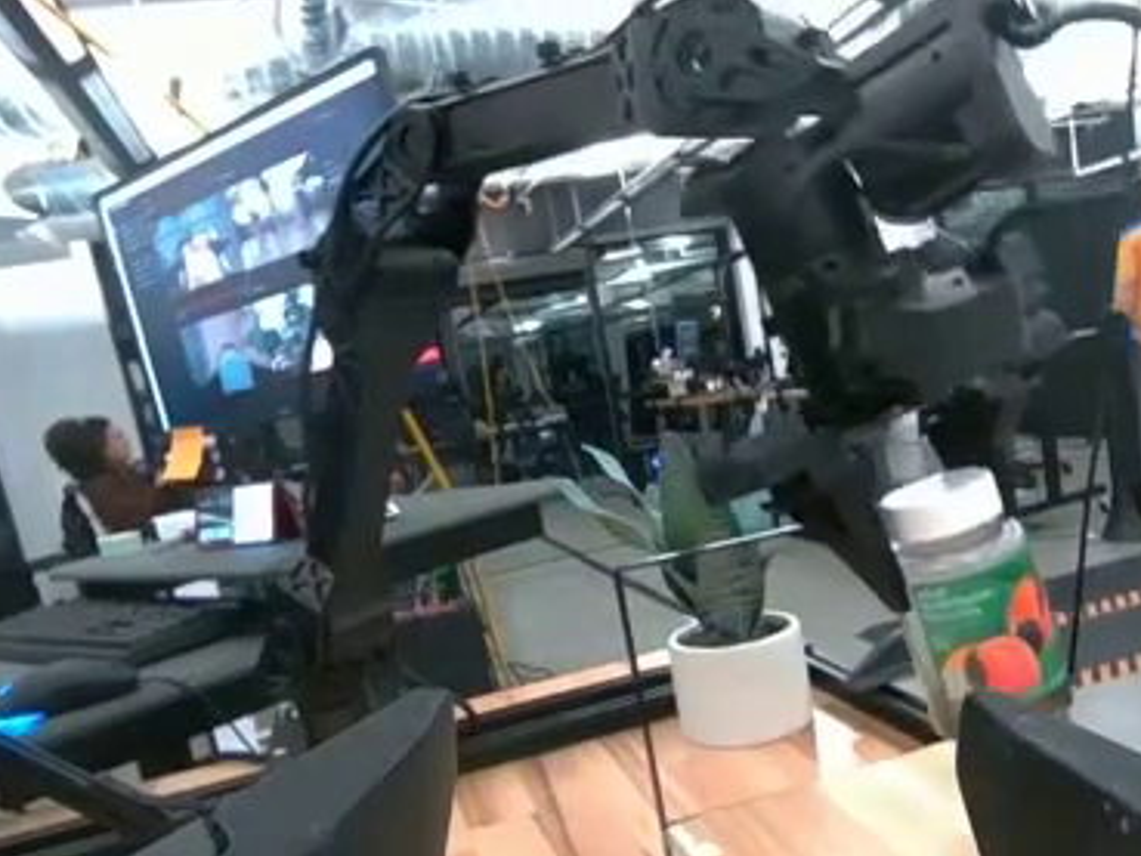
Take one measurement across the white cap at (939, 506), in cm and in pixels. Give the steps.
True size ≈ 4.4 cm
Edge pixels: (884, 523), (997, 490)
Size in the image = √((997 - 884)² + (523 - 490)²) = 118 px
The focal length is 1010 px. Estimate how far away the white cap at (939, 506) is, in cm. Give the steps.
Distance from the camera = focal length × true size / size in the image = 1010 × 4.4 / 118 = 37.7 cm
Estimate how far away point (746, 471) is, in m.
0.426
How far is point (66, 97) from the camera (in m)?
3.499
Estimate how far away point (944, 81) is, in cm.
38.4
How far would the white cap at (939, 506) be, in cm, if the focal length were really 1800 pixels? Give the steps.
Distance from the camera = focal length × true size / size in the image = 1800 × 4.4 / 118 = 67.1 cm
